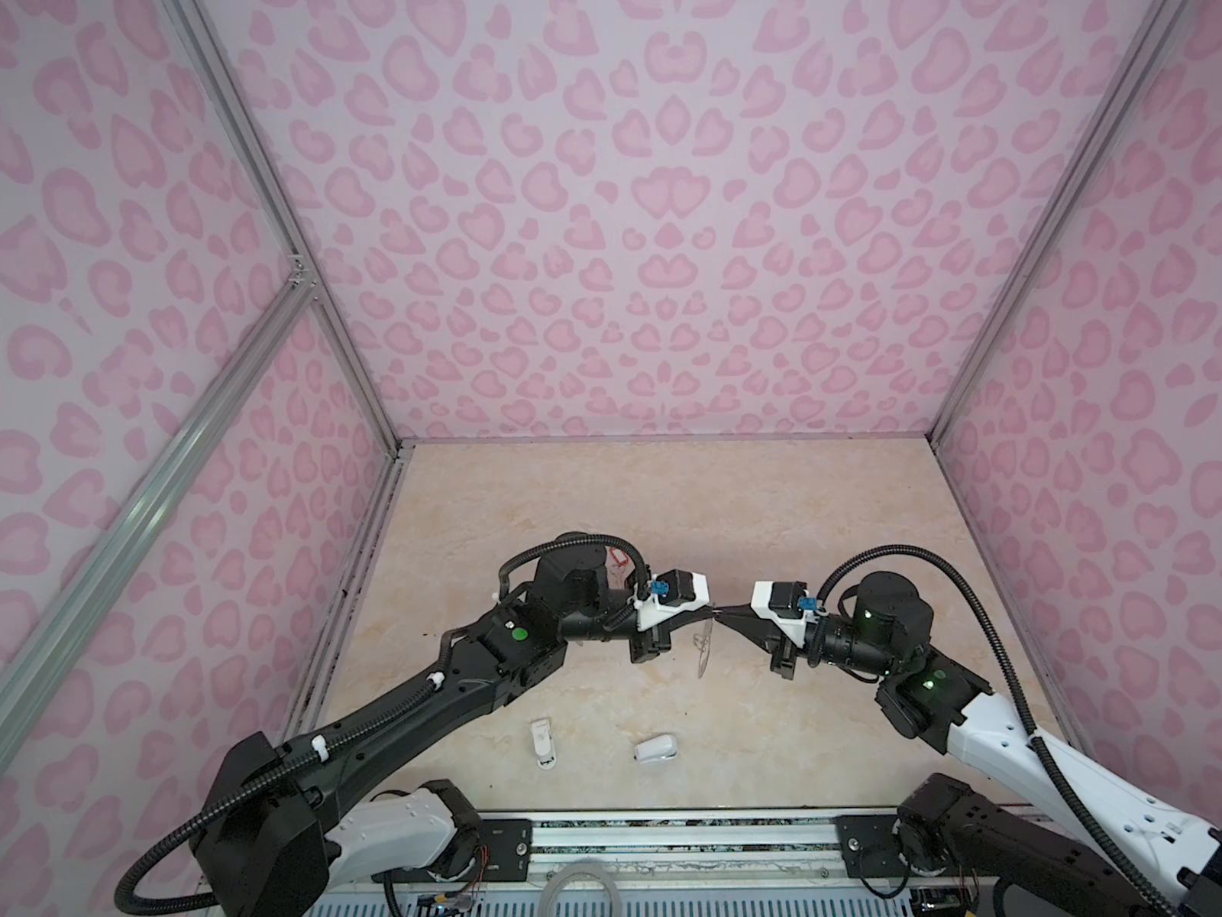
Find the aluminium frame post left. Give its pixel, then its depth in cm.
(227, 89), 74.0 cm
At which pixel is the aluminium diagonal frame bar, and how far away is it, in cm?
(146, 490), 63.7 cm
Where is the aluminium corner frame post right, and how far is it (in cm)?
(1163, 14), 69.2 cm
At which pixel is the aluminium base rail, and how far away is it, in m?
(499, 861), 0.739 m
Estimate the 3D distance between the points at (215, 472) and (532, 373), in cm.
55.0
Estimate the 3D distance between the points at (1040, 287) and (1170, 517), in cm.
42.5
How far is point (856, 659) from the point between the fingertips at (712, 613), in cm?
16.5
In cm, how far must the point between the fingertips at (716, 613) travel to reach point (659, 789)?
29.3
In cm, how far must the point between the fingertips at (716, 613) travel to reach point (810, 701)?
30.1
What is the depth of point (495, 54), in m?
0.752
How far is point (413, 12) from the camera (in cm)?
71.7
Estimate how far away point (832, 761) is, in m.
0.824
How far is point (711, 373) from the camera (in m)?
1.136
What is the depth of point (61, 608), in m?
0.545
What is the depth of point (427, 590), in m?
1.009
